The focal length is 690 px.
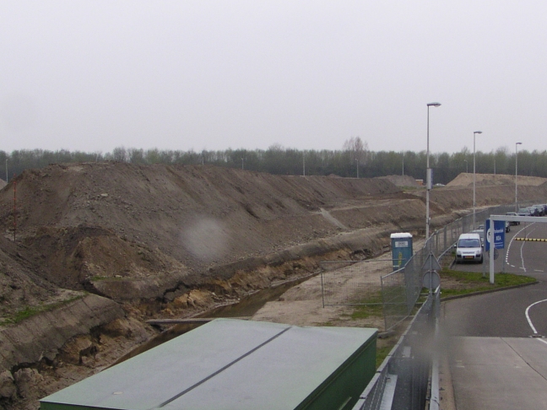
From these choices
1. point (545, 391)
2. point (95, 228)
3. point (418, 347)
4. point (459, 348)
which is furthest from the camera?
point (95, 228)

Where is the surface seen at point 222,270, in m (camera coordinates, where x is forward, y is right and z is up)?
(37.41, -2.76, -3.55)

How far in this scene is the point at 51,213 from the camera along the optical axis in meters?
39.0

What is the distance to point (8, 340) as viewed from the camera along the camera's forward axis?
777 inches

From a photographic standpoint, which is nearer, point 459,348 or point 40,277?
point 459,348

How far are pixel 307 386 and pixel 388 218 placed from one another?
208 ft

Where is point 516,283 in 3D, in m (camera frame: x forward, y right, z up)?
(32.65, 11.60, -3.78)

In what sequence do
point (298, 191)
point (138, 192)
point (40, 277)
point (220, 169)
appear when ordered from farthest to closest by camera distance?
point (298, 191) → point (220, 169) → point (138, 192) → point (40, 277)

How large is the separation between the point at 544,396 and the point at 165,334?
17.4 m

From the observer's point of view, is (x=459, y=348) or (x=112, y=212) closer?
(x=459, y=348)

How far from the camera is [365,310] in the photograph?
2688cm

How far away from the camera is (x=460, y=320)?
81.5 feet

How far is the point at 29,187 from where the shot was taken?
42343mm

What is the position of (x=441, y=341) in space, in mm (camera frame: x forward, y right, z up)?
(13187, 3242, -2625)

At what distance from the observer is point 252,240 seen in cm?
4625

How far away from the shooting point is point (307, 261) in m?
45.9

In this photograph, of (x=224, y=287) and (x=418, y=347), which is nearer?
(x=418, y=347)

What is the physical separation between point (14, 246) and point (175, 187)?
19.8 metres

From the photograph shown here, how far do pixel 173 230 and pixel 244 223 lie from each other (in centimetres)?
865

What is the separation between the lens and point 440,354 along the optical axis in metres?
12.8

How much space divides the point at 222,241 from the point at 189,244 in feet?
10.9

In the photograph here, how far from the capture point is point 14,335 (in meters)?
20.2

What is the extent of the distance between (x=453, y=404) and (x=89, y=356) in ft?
47.1
